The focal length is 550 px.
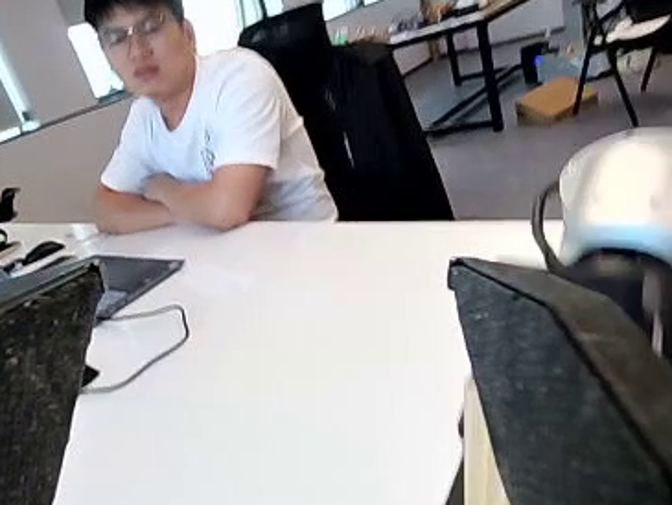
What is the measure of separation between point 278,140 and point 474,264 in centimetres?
99.5

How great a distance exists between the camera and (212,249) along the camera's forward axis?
94.4cm

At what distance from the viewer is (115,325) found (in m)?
0.770

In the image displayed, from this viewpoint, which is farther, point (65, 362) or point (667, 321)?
point (667, 321)

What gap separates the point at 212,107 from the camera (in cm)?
104.0

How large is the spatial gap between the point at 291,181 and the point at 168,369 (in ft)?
1.872

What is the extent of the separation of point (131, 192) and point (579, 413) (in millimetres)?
1203

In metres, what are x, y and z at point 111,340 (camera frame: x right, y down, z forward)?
(-0.305, 0.120, 0.728)

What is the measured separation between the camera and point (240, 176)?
1.003 metres

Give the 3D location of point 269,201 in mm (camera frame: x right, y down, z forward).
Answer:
(-134, -102, 1110)

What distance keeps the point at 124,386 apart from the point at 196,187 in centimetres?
50.3

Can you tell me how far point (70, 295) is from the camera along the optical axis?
83 millimetres

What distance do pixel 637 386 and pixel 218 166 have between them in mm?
1003

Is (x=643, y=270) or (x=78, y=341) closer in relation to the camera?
(x=78, y=341)

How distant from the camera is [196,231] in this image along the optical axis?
3.469 ft

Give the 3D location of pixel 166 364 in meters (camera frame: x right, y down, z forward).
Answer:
(-0.199, 0.132, 0.639)

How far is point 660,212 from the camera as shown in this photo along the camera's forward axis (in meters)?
0.236

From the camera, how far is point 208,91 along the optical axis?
1041 millimetres

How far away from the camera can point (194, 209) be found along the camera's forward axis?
1.025m
